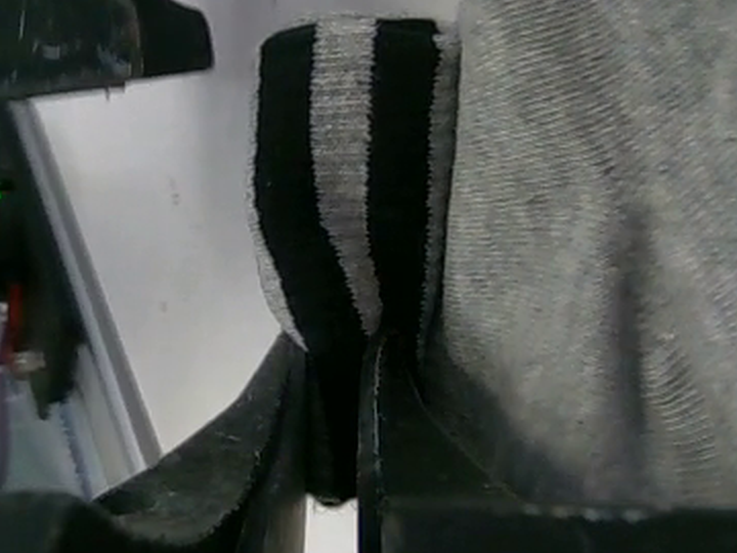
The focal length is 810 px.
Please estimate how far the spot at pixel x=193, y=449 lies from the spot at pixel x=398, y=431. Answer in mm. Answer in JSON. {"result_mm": 24}
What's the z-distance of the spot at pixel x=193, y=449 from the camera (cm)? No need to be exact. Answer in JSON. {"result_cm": 9}
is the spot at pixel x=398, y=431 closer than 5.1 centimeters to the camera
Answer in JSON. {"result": false}
